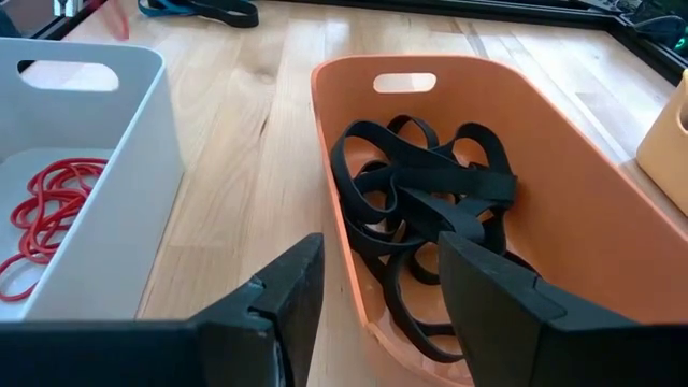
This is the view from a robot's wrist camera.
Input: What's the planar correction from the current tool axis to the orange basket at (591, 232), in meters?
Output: Move 0.127m right and 0.033m down.
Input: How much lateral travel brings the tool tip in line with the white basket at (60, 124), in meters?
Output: Best guess: 0.207m left.
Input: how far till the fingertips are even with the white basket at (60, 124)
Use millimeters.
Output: Approx. 146mm.
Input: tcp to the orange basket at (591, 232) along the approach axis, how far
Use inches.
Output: About 3.0in.
